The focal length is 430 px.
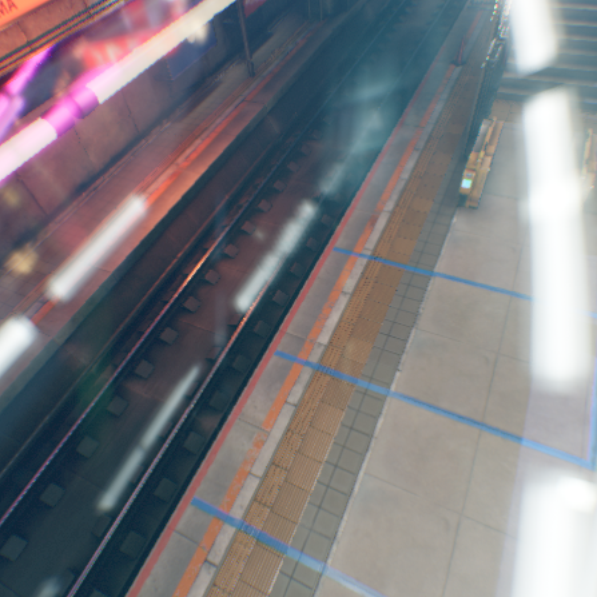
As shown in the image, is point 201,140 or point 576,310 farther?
point 201,140

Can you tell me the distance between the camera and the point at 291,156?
1439cm

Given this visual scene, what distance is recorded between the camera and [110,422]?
9.15 m

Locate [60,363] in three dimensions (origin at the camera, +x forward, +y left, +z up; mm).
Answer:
(9479, 5338, -1477)

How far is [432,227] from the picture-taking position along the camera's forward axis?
10.2 m

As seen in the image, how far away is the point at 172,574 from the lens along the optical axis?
6.22 meters

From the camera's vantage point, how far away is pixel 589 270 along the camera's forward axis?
29.5 feet

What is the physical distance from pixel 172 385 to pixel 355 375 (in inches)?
168

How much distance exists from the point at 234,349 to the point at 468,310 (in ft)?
16.8

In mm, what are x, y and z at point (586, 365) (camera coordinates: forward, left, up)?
(7682, -5144, -1200)

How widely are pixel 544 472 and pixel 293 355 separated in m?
4.57

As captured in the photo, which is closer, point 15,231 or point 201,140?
point 15,231

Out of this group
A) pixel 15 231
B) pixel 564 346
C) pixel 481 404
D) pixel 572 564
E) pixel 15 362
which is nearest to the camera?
pixel 572 564

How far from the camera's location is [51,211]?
11362 millimetres

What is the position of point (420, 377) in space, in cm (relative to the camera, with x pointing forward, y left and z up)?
(782, -222, -145)

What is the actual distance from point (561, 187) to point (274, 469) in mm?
8093

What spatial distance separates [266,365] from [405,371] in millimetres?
2630

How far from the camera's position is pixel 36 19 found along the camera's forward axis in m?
9.73

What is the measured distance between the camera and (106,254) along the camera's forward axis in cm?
1066

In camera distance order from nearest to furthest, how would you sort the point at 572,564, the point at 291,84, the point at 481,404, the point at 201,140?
the point at 572,564 → the point at 481,404 → the point at 201,140 → the point at 291,84

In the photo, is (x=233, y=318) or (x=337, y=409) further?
(x=233, y=318)

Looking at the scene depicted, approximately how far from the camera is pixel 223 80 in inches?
624

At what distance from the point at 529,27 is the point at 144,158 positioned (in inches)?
482
